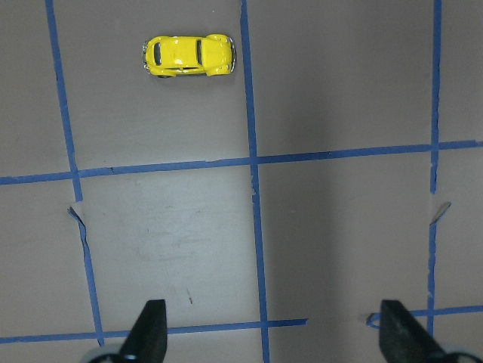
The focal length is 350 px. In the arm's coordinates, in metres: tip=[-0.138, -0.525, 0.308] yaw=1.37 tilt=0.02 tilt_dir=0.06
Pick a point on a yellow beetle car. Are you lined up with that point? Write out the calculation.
Yellow beetle car: at (210, 54)
Going straight down, the gripper lands at: (253, 194)
Offset right in the image ≈ -0.050 m
Offset up in the image ≈ 0.177 m
Image right, in the arm's axes = (cos(yaw), sin(yaw)) = (cos(1.37), sin(1.37)) = (0.199, 0.980)
Image up, in the arm's axes = (-sin(yaw), cos(yaw)) = (-0.980, 0.199)
Move = offset right × image right + offset up × image up = -0.050 × (0.199, 0.980) + 0.177 × (-0.980, 0.199) = (-0.183, -0.014) m
Goal = tip + move = (-0.138, -0.525) + (-0.183, -0.014) = (-0.321, -0.539) m
Length of the move = √((-0.183)² + (-0.014)²) = 0.184 m
Lined up (within 0.02 m)? 0.184 ≥ 0.02, so no
